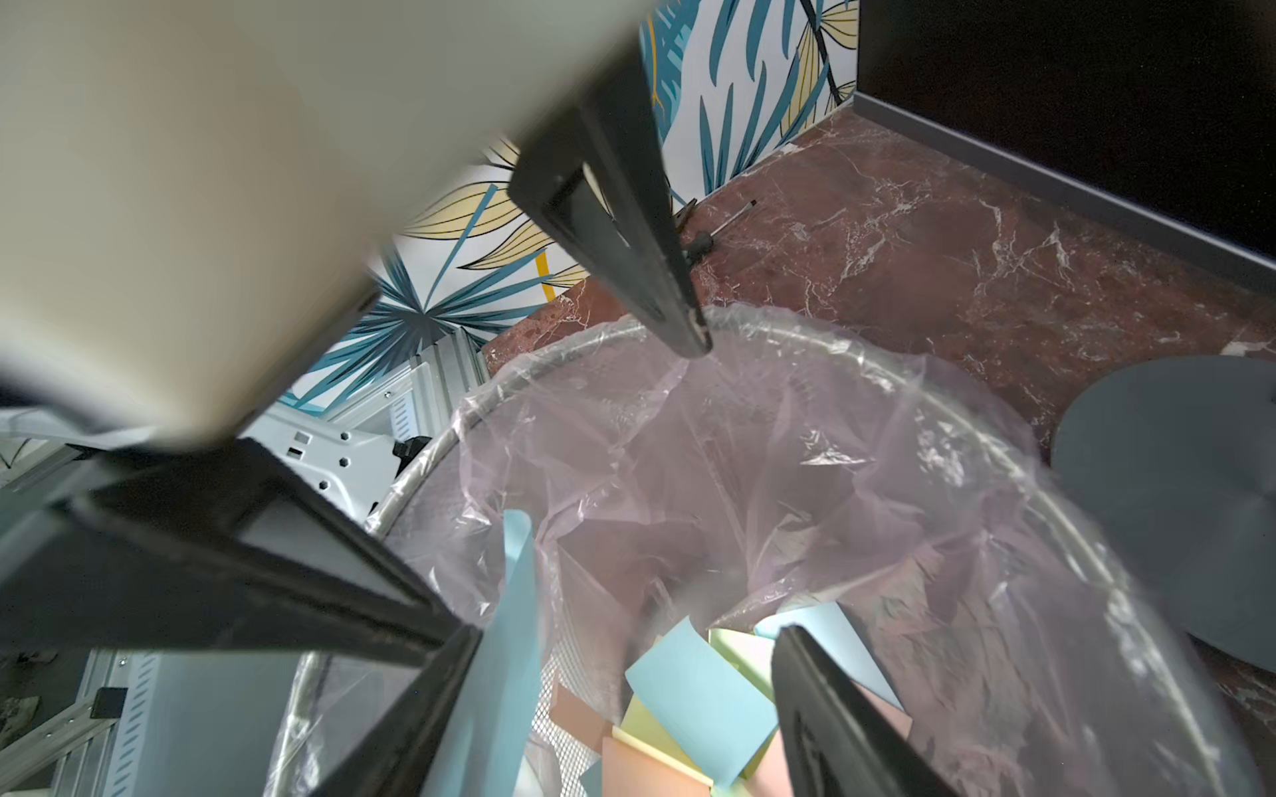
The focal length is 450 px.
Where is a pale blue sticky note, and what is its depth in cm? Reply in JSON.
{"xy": [706, 704], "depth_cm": 24.4}
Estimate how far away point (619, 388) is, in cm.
19.9
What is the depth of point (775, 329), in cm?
15.7
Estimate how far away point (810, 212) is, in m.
0.541
